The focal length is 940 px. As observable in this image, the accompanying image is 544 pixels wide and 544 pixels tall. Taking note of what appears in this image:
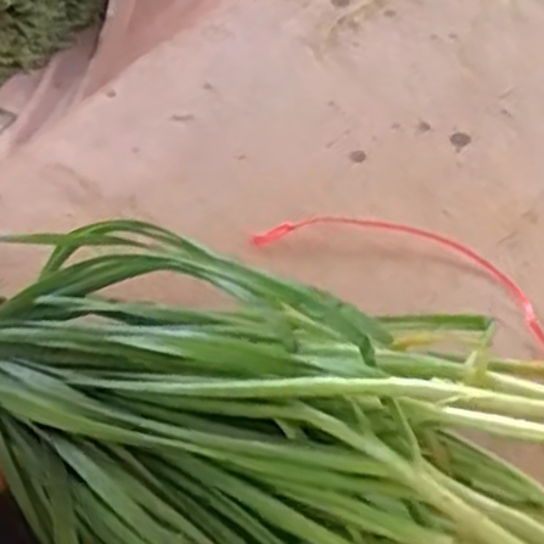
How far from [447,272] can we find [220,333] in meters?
0.221

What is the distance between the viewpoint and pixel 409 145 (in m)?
0.616

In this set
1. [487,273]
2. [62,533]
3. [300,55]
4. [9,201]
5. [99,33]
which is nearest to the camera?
[62,533]

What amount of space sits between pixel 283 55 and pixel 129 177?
15.6 cm

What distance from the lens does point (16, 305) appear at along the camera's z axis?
0.410m

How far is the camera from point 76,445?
13.49 inches

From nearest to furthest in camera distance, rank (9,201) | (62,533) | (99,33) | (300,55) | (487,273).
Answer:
(62,533) → (487,273) → (9,201) → (300,55) → (99,33)

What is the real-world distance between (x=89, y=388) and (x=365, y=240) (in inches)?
9.39

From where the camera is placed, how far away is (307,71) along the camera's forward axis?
2.193 feet

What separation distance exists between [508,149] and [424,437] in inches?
12.35

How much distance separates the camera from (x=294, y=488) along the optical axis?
301mm

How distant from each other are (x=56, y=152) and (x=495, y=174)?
0.282m

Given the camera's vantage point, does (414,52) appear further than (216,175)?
Yes

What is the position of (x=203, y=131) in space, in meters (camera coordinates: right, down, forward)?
(-0.046, -0.095, 0.638)

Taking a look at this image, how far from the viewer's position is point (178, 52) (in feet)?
2.223

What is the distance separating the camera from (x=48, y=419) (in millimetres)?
356

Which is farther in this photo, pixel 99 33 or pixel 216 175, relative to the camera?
pixel 99 33

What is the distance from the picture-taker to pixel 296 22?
2.306ft

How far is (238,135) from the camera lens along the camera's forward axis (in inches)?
24.89

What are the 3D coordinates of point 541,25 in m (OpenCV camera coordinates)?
(0.201, -0.184, 0.693)

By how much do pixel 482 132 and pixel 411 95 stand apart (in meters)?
0.059

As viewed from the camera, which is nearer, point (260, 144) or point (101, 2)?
point (260, 144)

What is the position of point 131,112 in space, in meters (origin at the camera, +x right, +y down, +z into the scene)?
(-0.094, -0.107, 0.641)
